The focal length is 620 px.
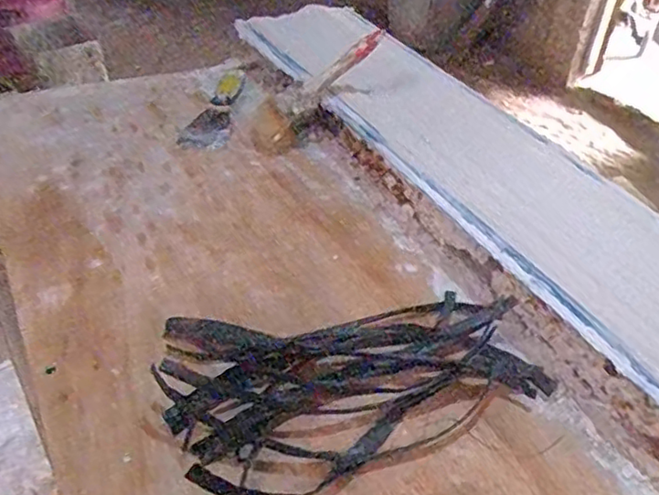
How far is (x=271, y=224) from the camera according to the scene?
0.654 m

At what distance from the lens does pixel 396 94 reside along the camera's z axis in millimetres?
764

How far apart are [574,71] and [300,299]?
8.153ft

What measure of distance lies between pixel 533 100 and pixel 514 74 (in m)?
0.171

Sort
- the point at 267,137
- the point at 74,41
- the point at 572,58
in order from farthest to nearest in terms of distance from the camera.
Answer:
1. the point at 572,58
2. the point at 74,41
3. the point at 267,137

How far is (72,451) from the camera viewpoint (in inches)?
17.51

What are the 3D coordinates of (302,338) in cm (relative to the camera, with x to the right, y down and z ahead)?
(-2.2, 7.5, 51.6)

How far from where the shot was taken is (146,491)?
429mm

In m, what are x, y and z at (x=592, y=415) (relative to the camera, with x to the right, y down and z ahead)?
(0.209, 0.133, 0.496)

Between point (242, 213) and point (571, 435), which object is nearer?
point (571, 435)

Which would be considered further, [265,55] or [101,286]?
[265,55]

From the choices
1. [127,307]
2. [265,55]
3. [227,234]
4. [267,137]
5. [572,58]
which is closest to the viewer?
[127,307]

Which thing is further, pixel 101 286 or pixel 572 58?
pixel 572 58

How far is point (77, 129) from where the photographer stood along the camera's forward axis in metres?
0.768

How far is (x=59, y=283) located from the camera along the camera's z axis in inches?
22.38

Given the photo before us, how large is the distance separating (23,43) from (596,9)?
225.3cm

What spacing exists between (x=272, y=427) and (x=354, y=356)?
0.090m

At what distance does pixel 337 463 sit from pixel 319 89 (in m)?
0.462

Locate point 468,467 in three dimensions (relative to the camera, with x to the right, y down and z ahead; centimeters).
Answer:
(10.2, 16.0, 46.0)

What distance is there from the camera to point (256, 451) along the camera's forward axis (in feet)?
1.494

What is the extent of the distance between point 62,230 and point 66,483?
0.936 feet

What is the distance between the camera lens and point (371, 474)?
45.2 cm

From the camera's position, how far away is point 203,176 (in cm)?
71.2
